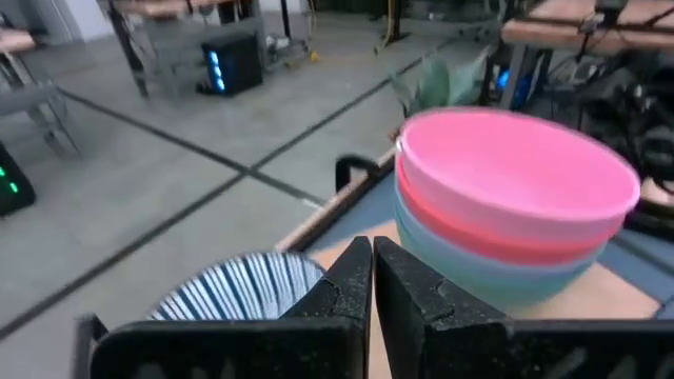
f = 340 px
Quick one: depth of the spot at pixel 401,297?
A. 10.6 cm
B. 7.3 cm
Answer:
B.
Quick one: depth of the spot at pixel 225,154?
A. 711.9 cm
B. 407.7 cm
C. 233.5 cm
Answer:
C.
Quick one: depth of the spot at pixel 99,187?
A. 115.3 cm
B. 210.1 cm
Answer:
B.
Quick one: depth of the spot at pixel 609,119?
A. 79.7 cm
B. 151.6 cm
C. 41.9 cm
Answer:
C.
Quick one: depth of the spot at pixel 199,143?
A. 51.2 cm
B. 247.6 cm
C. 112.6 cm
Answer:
B.
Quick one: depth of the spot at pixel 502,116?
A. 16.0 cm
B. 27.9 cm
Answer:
B.
